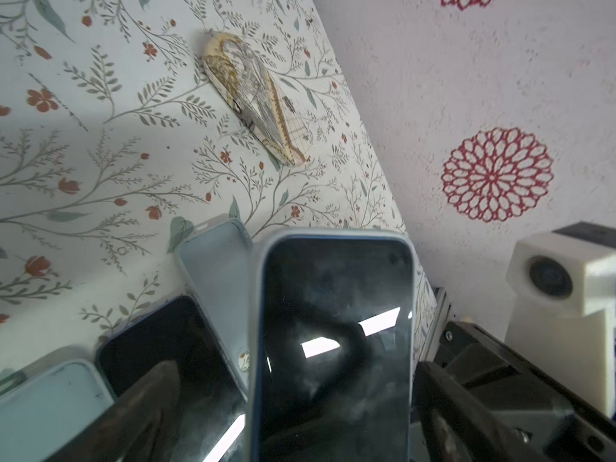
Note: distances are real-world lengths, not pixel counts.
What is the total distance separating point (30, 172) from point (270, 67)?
0.29m

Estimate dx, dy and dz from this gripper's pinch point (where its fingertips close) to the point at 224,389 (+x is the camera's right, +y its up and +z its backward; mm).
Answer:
(-64, -69, -110)

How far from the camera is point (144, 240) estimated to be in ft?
0.64

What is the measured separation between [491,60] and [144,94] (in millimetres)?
538

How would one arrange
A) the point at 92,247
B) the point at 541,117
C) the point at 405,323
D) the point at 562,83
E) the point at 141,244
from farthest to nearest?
the point at 541,117, the point at 562,83, the point at 141,244, the point at 92,247, the point at 405,323

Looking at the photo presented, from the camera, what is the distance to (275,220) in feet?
0.96

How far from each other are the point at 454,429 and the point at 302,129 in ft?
0.98

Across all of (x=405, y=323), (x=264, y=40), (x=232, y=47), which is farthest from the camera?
(x=264, y=40)

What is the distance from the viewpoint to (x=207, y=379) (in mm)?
198

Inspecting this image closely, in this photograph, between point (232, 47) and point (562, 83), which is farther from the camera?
point (562, 83)

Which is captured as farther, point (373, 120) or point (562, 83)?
point (373, 120)

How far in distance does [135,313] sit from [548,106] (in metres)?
0.62

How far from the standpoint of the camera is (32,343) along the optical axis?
0.465 ft

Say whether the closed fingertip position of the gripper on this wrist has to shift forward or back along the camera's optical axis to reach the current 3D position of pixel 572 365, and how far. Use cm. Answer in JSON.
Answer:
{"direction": "forward", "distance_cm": 4.1}

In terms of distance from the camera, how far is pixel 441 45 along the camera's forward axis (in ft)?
1.58

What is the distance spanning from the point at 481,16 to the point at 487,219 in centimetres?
33.8

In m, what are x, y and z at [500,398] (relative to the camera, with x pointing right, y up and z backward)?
(0.096, -0.079, -0.133)

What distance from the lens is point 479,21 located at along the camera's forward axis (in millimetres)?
443

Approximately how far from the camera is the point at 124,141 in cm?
20.0

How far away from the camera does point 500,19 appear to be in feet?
1.41

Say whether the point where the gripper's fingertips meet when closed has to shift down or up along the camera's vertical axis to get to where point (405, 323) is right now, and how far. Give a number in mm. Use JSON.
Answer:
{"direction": "up", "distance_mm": 17}

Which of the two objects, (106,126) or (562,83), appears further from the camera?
(562,83)

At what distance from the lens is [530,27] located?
414mm

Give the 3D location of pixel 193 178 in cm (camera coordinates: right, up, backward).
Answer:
(-10.6, 4.5, -23.5)

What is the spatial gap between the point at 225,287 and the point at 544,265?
0.718 feet

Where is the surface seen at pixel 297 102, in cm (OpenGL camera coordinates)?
(-1.7, 17.6, -37.7)

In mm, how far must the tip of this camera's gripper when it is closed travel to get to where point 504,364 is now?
128
